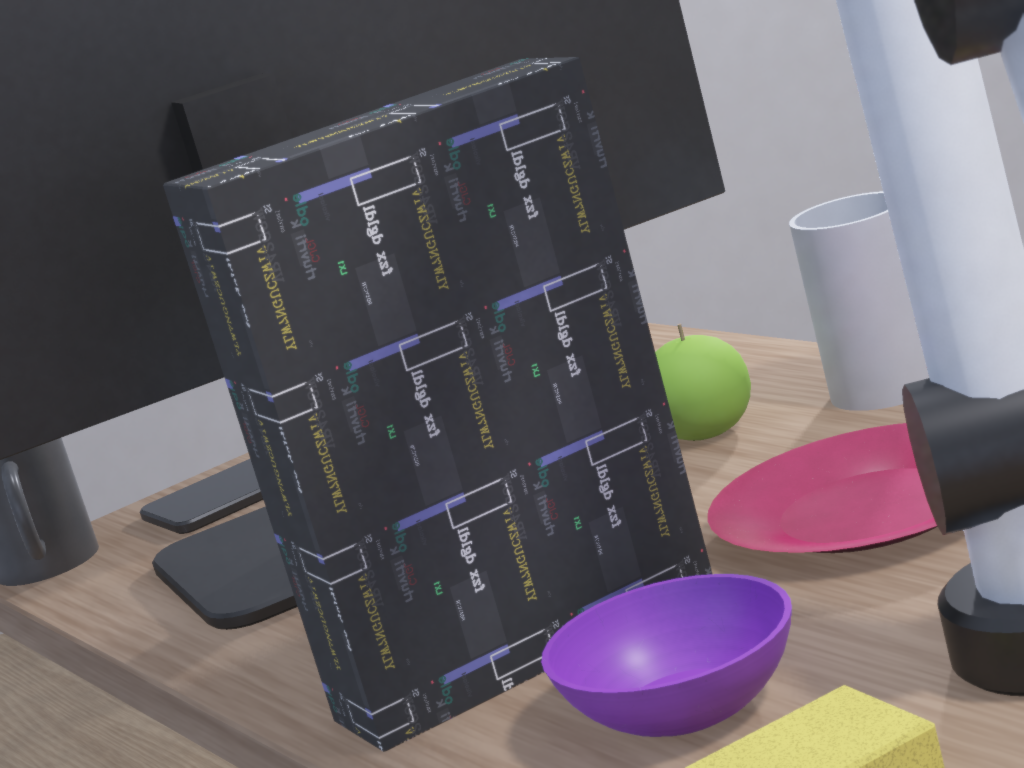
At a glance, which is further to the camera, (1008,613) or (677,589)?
(677,589)

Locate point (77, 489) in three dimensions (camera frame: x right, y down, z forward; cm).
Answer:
(-28.3, 6.9, 136.0)

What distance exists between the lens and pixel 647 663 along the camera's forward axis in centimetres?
95.2

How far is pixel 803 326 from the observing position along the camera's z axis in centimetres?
366.0

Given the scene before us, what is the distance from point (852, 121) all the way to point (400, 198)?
2.743 m

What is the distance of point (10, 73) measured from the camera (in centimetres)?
114.1

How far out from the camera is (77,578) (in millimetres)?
1325

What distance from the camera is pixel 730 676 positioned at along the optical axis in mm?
863

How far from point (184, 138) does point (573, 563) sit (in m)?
0.359

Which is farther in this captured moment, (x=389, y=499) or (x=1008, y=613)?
(x=389, y=499)

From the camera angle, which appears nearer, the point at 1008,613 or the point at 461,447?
the point at 1008,613

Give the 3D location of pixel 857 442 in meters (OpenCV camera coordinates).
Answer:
(0.189, 0.032, 1.144)

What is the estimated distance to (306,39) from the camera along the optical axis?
120.5 cm

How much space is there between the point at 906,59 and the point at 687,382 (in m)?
0.431

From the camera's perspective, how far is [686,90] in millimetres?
1308

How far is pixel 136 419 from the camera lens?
11.792 ft

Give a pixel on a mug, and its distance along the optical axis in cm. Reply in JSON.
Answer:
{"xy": [858, 301], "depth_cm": 120.8}

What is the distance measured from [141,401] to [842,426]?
40.5 centimetres
